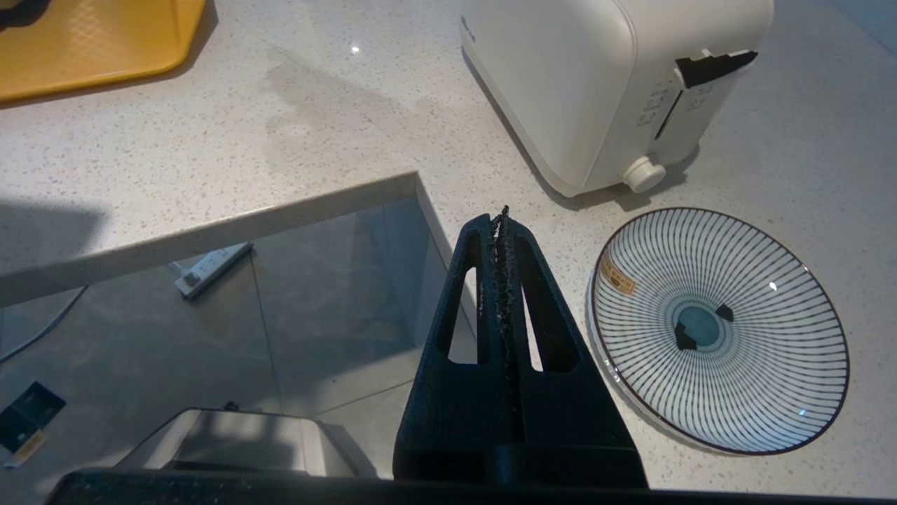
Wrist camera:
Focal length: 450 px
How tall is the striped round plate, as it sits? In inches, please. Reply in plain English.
As it sits, the striped round plate is 1.2 in tall.

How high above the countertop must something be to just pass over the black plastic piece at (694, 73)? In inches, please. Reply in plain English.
Measured up from the countertop, the highest point of the black plastic piece at (694, 73) is at 6.1 in.

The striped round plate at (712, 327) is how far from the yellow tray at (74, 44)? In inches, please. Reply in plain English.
Straight-line distance, the yellow tray at (74, 44) to the striped round plate at (712, 327): 25.5 in.

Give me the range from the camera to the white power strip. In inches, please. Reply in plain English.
The picture puts the white power strip at a depth of 45.8 in.

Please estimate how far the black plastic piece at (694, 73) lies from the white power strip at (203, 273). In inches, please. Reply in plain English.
The black plastic piece at (694, 73) and the white power strip at (203, 273) sit about 47.4 in from each other.

